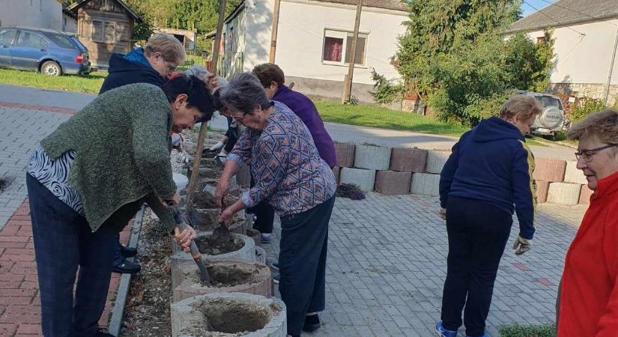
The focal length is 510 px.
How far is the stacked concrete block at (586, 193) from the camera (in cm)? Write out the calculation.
Endpoints: (586, 184), (582, 204)
Actual size ≈ 35.2 cm
Size in the image = √((586 − 582)² + (204 − 184)²) = 20 px
Distance = focal length × actual size ÷ size in the image = 510 × 35.2 ÷ 20 = 897.6 cm
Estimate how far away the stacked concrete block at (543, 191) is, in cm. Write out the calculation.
Endpoints: (543, 180), (543, 202)
Actual size ≈ 37.0 cm
Size in the image = 202 − 180 = 22 px
Distance = focal length × actual size ÷ size in the image = 510 × 37.0 ÷ 22 = 857.7 cm
